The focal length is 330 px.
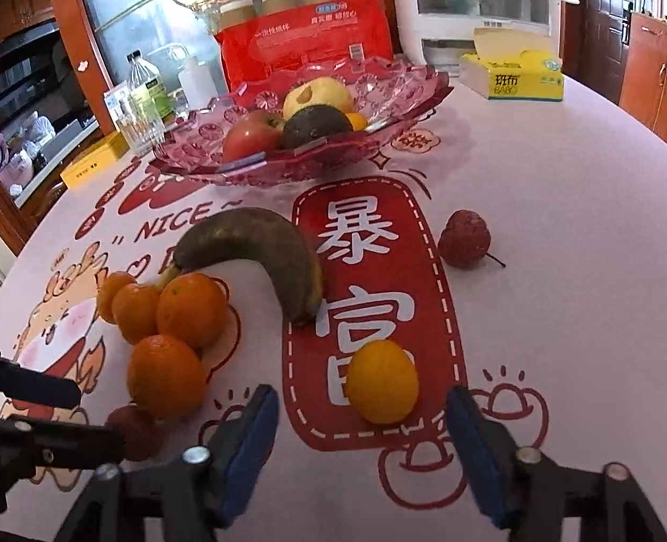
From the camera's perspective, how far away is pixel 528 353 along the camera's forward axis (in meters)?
0.138

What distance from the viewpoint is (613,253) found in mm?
165

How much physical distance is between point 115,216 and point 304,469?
0.383 m

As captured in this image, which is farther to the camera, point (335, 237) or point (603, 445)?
point (335, 237)

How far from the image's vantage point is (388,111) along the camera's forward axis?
0.300 metres

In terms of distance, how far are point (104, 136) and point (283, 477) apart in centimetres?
87.8

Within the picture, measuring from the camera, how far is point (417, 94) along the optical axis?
0.885ft

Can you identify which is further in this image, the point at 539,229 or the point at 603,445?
the point at 539,229

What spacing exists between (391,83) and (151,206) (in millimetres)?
298

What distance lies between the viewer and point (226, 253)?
0.218 metres

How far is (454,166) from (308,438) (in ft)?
0.777

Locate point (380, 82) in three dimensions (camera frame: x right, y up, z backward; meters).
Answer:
(0.048, 0.213, -0.321)

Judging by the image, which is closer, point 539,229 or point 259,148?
point 539,229

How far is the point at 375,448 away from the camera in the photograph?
126mm

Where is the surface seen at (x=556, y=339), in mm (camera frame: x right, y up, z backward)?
(116, -33, -139)

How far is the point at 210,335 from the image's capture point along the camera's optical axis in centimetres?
16.9

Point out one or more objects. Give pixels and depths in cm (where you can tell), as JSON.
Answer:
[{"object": "small yellow-orange citrus", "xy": [382, 381], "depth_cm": 12.1}, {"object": "avocado", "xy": [317, 125], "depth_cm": 22.0}, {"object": "yellow tissue box", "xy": [515, 73], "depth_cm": 32.9}, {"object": "pink glass fruit bowl", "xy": [403, 97]}, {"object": "apple", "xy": [251, 135], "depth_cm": 25.0}]

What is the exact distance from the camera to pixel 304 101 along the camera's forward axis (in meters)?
0.299
